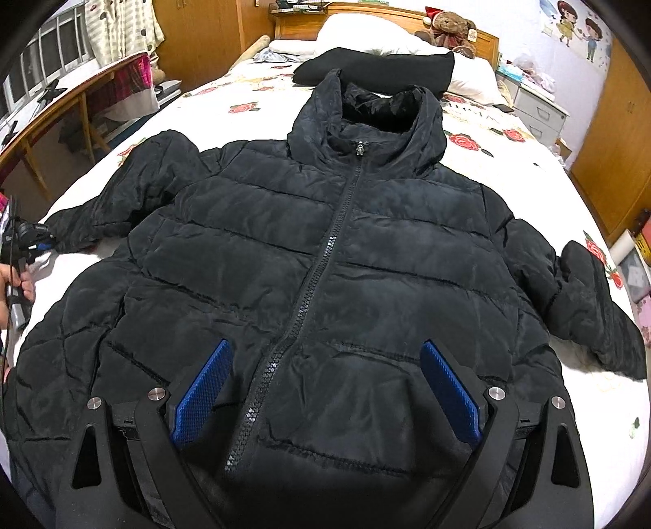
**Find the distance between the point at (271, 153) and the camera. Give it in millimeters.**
Somewhere near 315 millimeters.

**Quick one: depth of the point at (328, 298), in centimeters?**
18.4 centimeters from the camera.

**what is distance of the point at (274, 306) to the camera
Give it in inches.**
Looks like 7.0 inches.

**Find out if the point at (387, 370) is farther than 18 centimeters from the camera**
no

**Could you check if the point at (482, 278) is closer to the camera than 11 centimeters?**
no

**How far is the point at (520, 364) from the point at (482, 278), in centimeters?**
They're about 8.8 centimeters apart.

